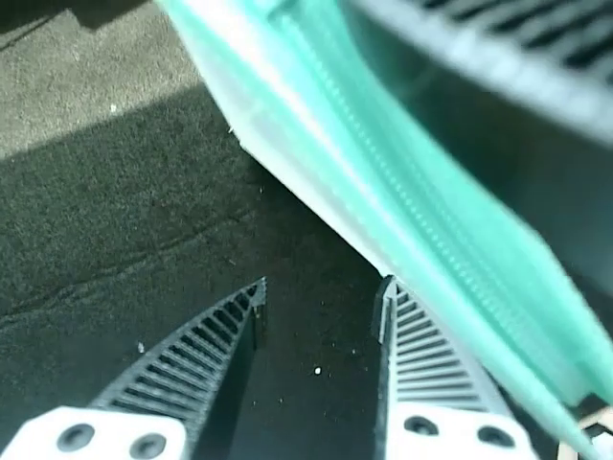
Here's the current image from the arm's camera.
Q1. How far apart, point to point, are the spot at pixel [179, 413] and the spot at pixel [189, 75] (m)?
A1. Around 0.25 meters, point to point.

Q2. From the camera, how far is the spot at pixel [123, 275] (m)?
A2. 0.28 meters, roughly.

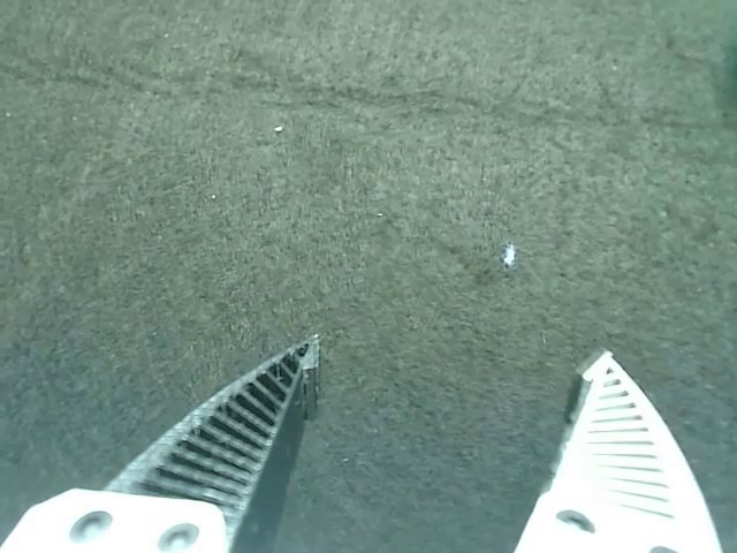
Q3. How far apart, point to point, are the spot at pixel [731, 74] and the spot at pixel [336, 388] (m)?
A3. Around 0.16 meters, point to point.

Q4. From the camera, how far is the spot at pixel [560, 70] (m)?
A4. 0.17 meters, roughly.

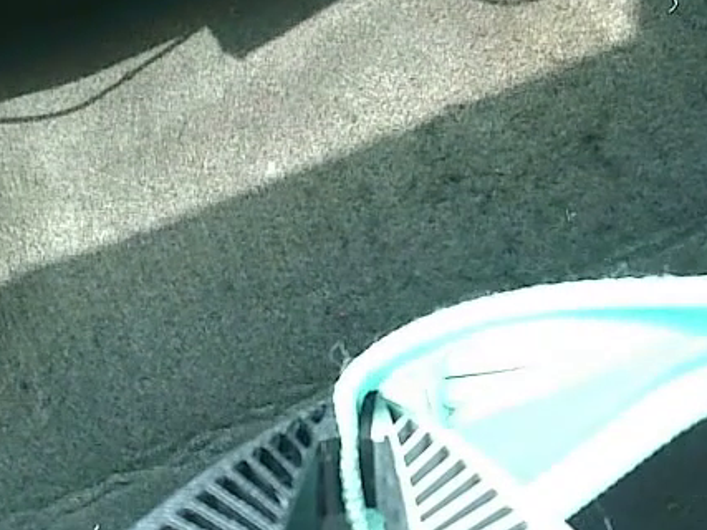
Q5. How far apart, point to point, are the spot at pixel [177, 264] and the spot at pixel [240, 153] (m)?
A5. Around 0.05 meters, point to point.

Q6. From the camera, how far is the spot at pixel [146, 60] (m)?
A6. 0.34 meters, roughly.

